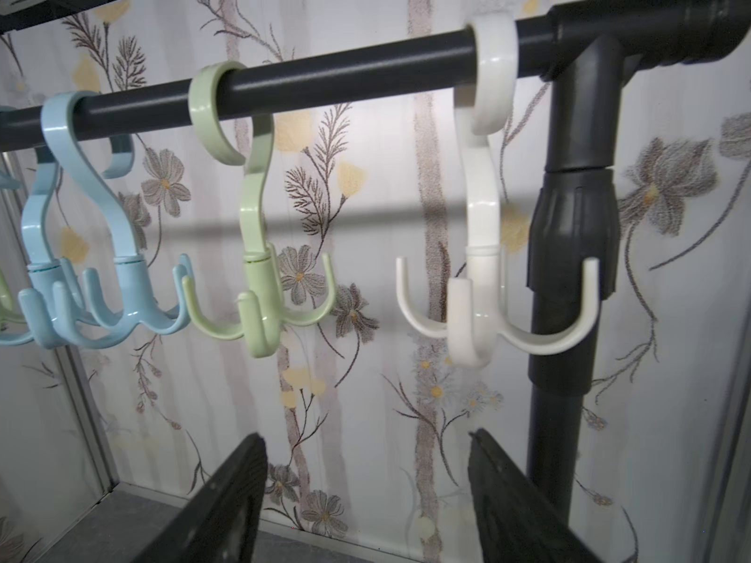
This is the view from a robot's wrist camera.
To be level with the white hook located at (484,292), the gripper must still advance 6 centimeters.
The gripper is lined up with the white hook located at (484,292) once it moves 5 centimeters to the right and 2 centimeters up.
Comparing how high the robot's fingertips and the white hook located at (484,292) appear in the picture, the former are lower.
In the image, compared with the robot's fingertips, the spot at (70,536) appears lower.
